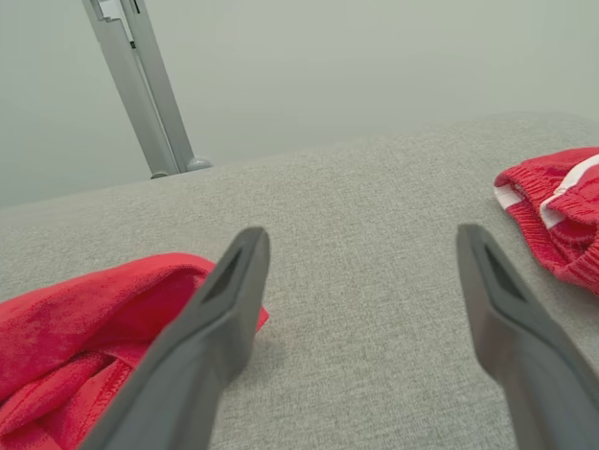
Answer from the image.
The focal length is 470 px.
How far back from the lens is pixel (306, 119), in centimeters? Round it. Approximately 75 cm.
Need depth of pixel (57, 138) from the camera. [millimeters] The camera is 721 mm from pixel (57, 138).
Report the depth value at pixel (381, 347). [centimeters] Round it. Pixel (381, 347) sits about 24 cm away.
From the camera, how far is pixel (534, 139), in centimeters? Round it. 40 cm or so.
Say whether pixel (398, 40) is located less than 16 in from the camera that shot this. Nope.
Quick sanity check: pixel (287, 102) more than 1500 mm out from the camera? Nope.
